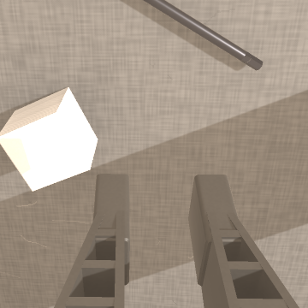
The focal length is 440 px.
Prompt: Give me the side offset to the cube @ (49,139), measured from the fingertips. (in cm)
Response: About 4.5 centimeters left.

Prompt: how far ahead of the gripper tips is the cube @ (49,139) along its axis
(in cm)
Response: Looks like 7.8 centimeters.

